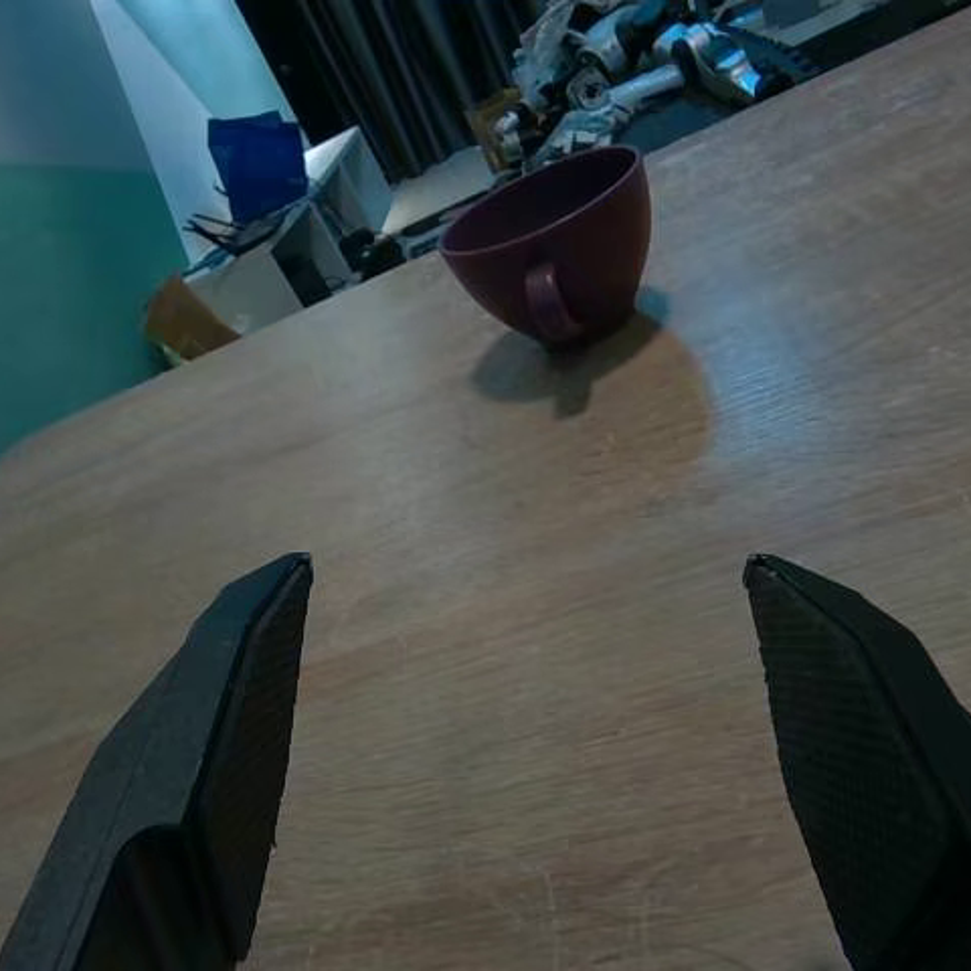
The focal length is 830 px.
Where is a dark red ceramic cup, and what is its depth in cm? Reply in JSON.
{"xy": [549, 251], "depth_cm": 33.2}
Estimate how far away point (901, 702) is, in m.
0.074
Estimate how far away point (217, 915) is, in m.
0.072
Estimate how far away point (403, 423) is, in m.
0.398
